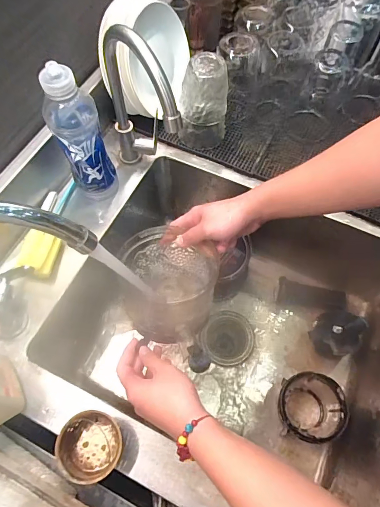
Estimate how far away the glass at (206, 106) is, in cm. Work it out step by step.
Endpoints: (207, 52), (199, 149)
True span ≈ 16.6 cm
Span in pixels = √((207 − 199)² + (149 − 52)²) = 97 px
Focal length ≈ 350 px
Distance = focal length × true span / span in pixels = 350 × 16.6 / 97 = 59.9 cm
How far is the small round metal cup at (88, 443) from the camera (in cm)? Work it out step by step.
Endpoints: (89, 410), (89, 484)
True span ≈ 9.1 cm
Span in pixels = 484 − 410 = 74 px
Distance = focal length × true span / span in pixels = 350 × 9.1 / 74 = 43.0 cm
